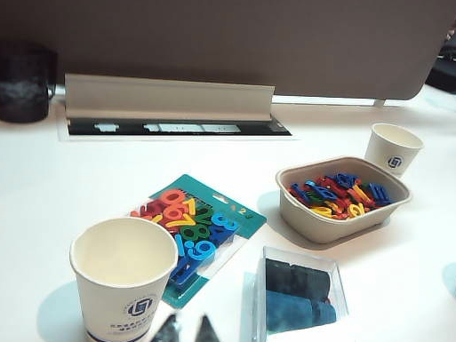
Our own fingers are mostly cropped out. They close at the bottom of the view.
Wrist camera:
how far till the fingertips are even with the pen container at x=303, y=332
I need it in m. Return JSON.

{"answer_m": 0.154}

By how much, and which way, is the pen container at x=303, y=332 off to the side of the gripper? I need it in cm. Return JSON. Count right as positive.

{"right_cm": 6.8}

